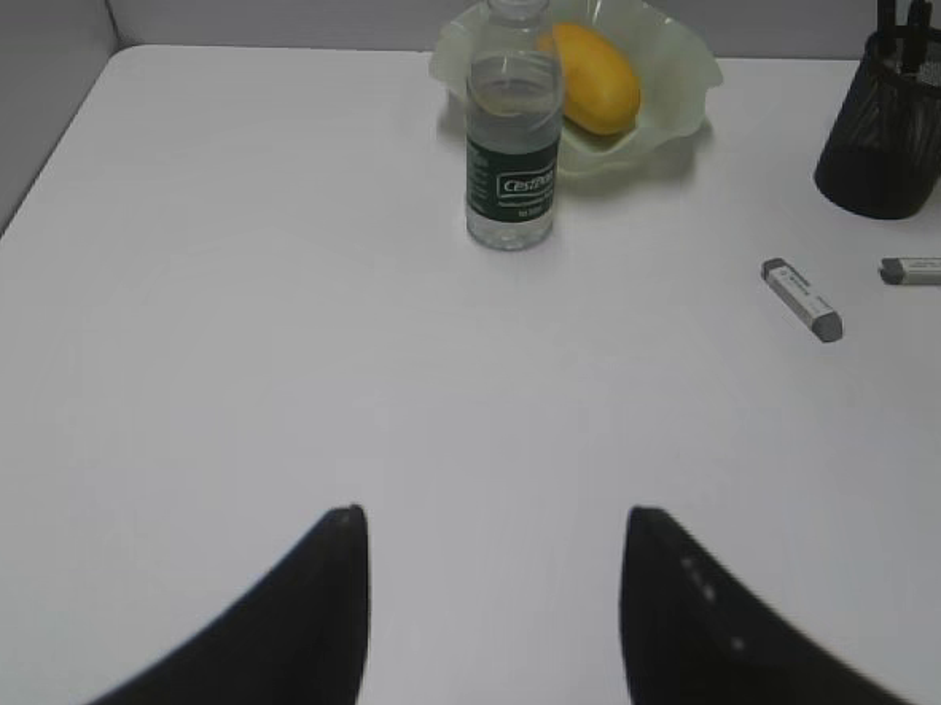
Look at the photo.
The horizontal and vertical correction to target the bottle near (x=516, y=86) is 0.7 inches right and 2.1 inches up.
The eraser near (x=792, y=287) is located 16.6 inches from the end effector's fingertips.
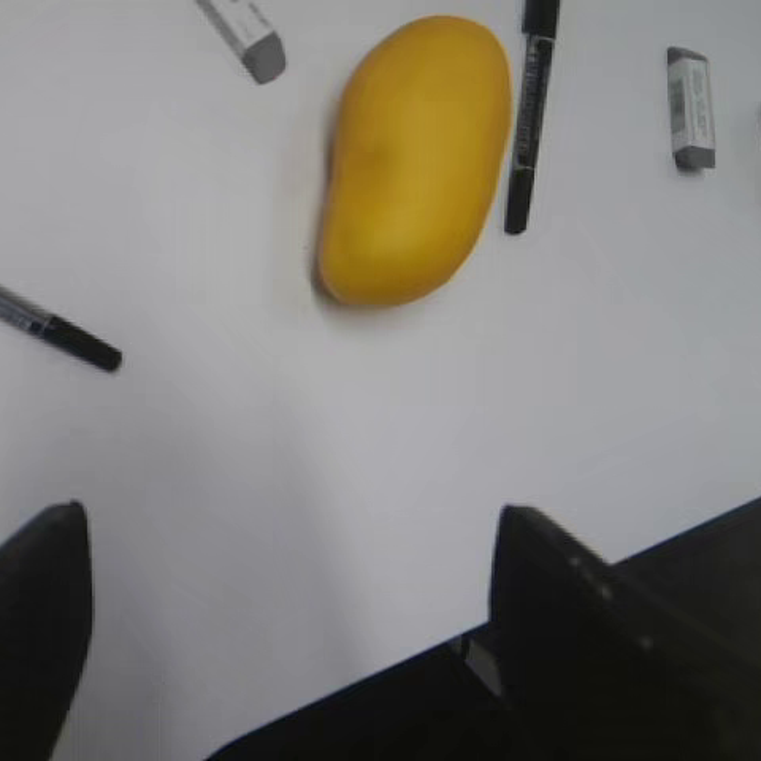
The horizontal and vertical correction to target the mango is 1.9 inches right and 2.2 inches up.
